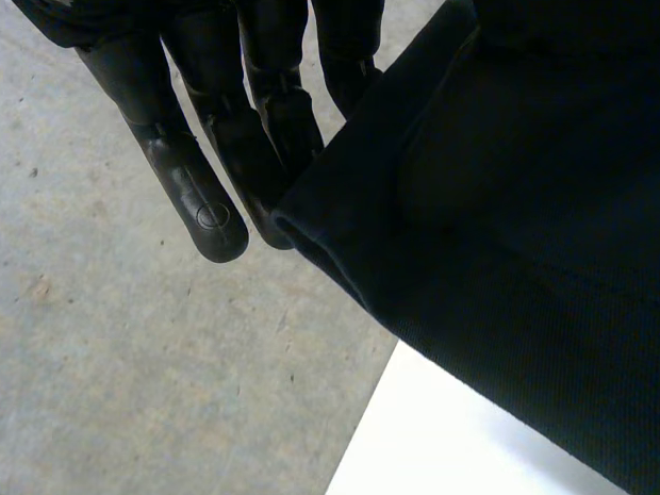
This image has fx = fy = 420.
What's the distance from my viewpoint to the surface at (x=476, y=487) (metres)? Looks like 0.253 m.
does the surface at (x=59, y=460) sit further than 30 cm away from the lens yes
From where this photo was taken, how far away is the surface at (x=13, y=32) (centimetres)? Maybe 51.1 cm.
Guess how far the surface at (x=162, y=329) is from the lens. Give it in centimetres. It's 49.6 cm away.
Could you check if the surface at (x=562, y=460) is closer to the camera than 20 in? yes
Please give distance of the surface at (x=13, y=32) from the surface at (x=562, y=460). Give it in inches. I get 27.4 in.
